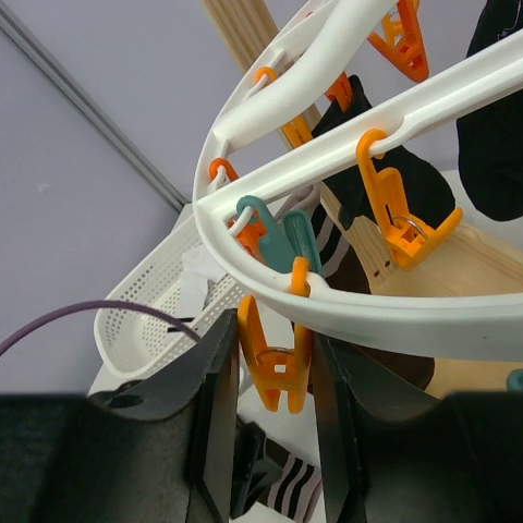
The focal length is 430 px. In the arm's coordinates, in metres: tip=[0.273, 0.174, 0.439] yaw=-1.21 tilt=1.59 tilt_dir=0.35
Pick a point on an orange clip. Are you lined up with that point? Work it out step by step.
Orange clip: pixel (411, 239)
Spot straight below the gripper: (276, 321)
Error right in the image ≈ 0.049 m
Error up in the image ≈ 0.038 m
Image right, in the arm's axes = (cos(yaw), sin(yaw)) = (cos(-1.21), sin(-1.21)) = (0.353, -0.936)
Image up, in the arm's axes = (-sin(yaw), cos(yaw)) = (0.936, 0.353)
Move = error right × image right + error up × image up = 0.049 × (0.353, -0.936) + 0.038 × (0.936, 0.353) = (0.053, -0.032) m
Goal = tip + move = (0.273, 0.174) + (0.053, -0.032) = (0.326, 0.142) m
Length of the move = √(0.053² + (-0.032)²) = 0.062 m
Lined up (within 0.02 m)? 0.062 ≥ 0.02, so no
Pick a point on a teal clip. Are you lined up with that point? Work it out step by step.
Teal clip: pixel (278, 253)
Spot straight below the gripper: (276, 321)
Error right in the image ≈ 0.004 m
Error up in the image ≈ 0.025 m
Image right, in the arm's axes = (cos(yaw), sin(yaw)) = (cos(-1.21), sin(-1.21)) = (0.353, -0.936)
Image up, in the arm's axes = (-sin(yaw), cos(yaw)) = (0.936, 0.353)
Move = error right × image right + error up × image up = 0.004 × (0.353, -0.936) + 0.025 × (0.936, 0.353) = (0.025, 0.005) m
Goal = tip + move = (0.273, 0.174) + (0.025, 0.005) = (0.298, 0.179) m
Length of the move = √(0.025² + 0.005²) = 0.025 m
Lined up (within 0.02 m)? 0.025 ≥ 0.02, so no
